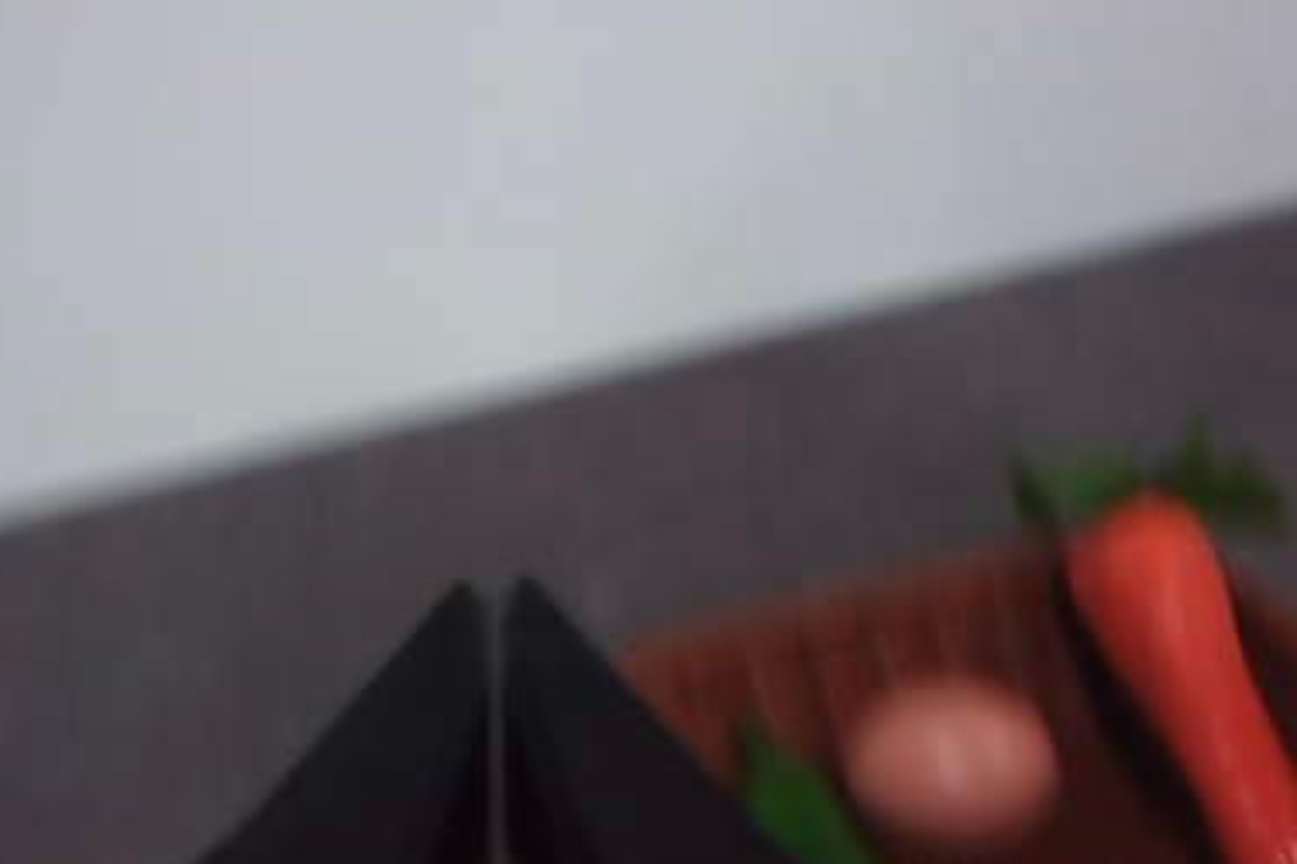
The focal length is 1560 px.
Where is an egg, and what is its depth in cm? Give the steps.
Location: (947, 762)
Edge pixels: (844, 765), (1057, 765)
Size in pixels = 1057 - 844 = 213 px
Real size ≈ 5.8 cm
Depth = focal length × real size / size in pixels = 1560 × 5.8 / 213 = 42.5 cm
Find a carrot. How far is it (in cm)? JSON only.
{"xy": [1147, 576], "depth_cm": 44.3}
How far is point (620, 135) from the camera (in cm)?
76.0
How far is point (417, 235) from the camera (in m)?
0.75
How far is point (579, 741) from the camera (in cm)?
9.4
